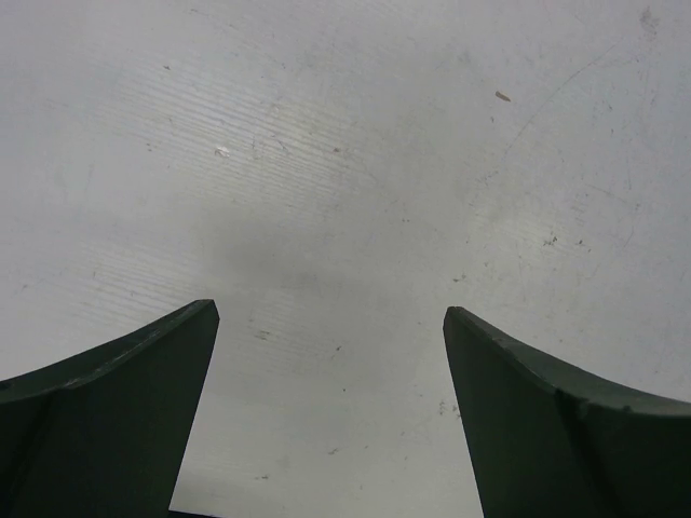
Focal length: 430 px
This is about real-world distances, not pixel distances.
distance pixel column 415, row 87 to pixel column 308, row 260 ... 5 inches.
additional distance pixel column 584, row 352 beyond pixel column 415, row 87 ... 3 inches.
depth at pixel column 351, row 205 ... 11 inches.
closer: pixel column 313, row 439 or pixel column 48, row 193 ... Pixel column 48, row 193.
